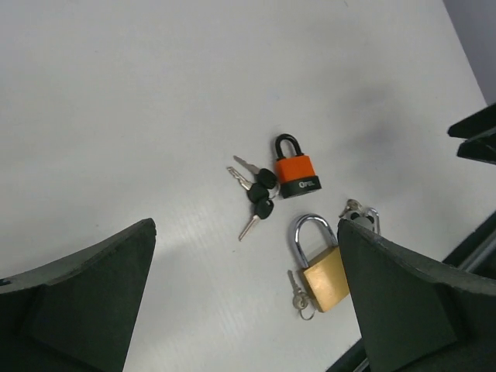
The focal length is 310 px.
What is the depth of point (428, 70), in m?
0.524
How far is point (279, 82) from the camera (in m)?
0.369
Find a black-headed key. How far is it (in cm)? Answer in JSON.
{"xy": [257, 193], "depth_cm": 32.0}
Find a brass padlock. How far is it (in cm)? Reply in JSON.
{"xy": [324, 274], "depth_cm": 32.9}
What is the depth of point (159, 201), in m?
0.280
